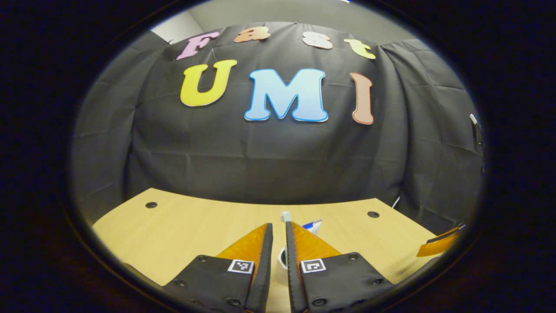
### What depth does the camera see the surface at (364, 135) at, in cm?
65.7 centimetres

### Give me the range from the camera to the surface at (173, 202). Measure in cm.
44.9 centimetres

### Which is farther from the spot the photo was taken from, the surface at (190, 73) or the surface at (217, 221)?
the surface at (190, 73)

